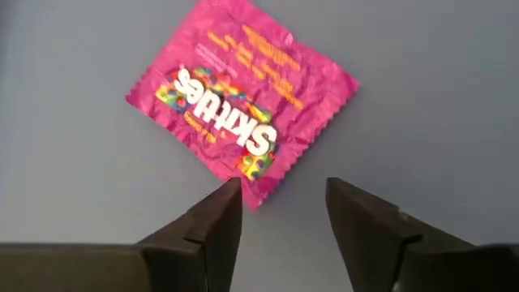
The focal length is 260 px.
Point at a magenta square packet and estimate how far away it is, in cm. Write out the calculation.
Location: (246, 93)
Opposite edges: (191, 149), (289, 32)
Size in pixels = √((289 - 191)² + (149 - 32)²) = 153 px
Physical size ≈ 7.4 cm
Distance = focal length × physical size / size in pixels = 260 × 7.4 / 153 = 12.6 cm
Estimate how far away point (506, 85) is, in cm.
9.8
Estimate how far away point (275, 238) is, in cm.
12.3
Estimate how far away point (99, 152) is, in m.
0.151
